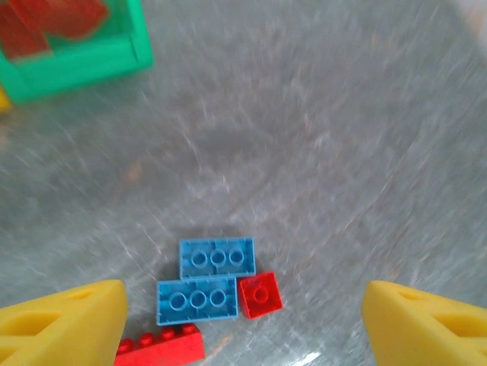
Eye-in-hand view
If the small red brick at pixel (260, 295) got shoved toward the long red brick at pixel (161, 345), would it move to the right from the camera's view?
no
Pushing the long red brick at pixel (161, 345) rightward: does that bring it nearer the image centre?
yes
